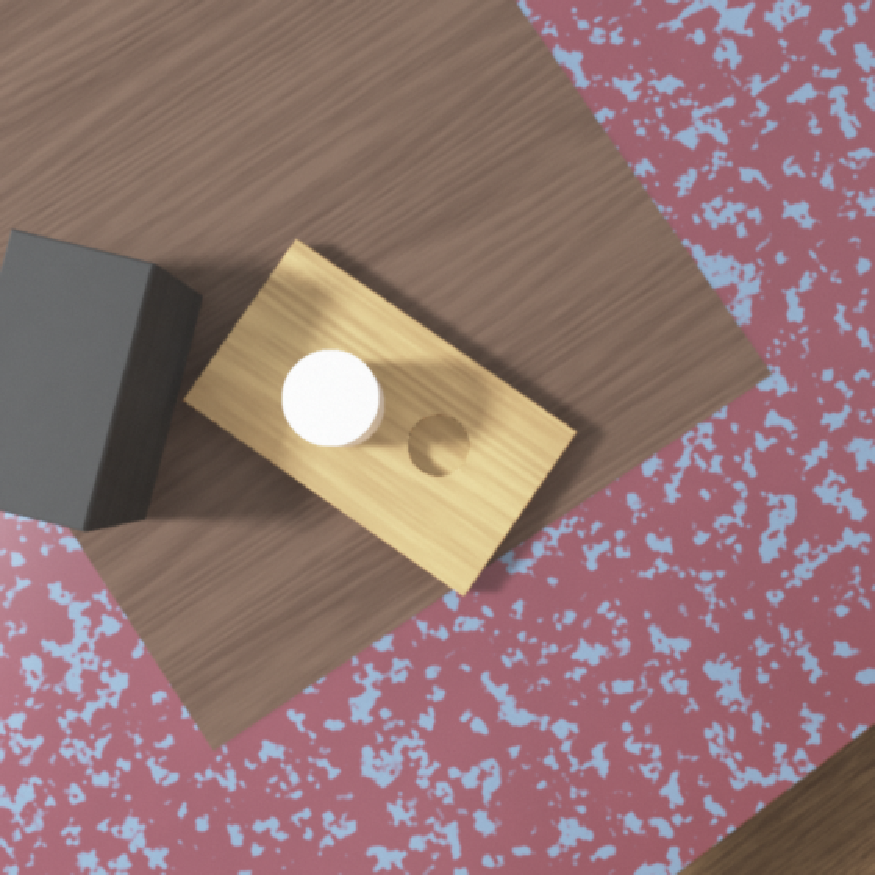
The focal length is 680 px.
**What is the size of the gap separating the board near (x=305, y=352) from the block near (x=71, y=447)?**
0.2 in

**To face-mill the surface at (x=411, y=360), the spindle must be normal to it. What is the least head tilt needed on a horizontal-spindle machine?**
90°

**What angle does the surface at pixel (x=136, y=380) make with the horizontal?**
90°

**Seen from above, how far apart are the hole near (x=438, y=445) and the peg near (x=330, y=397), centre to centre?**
1.7 in

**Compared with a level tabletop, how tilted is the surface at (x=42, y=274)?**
0°

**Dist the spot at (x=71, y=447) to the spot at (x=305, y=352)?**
3.8 in

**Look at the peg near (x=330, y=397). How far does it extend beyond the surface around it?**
1.2 in

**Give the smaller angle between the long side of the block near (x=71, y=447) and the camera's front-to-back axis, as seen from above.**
15°

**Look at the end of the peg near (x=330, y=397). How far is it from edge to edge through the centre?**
1.4 in

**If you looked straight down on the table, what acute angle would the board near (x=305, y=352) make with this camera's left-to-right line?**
35°

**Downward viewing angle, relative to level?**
88°

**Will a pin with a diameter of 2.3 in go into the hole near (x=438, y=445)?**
No

